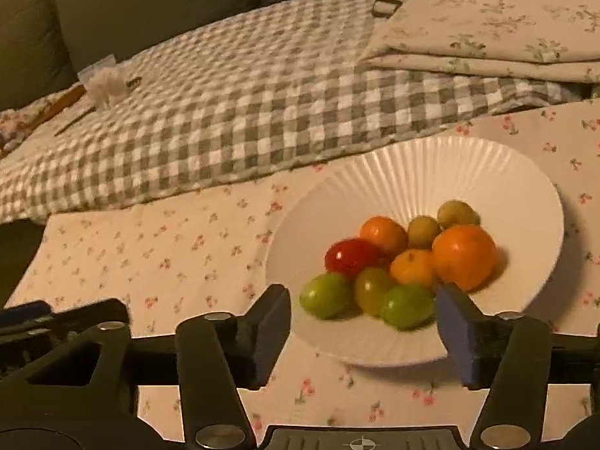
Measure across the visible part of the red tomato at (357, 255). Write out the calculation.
True span ≈ 3.9 cm
Edges: (326, 269), (377, 247)
Span in the image = √((377 − 326)² + (269 − 247)²) = 56 px
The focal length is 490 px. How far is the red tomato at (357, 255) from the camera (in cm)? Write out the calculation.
Depth = focal length × true span / span in the image = 490 × 3.9 / 56 = 34.1 cm
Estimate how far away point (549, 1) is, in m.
0.518
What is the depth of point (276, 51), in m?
0.657
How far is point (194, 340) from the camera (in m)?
0.085
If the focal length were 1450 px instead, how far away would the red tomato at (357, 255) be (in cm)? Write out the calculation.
Depth = focal length × true span / span in the image = 1450 × 3.9 / 56 = 101.0 cm
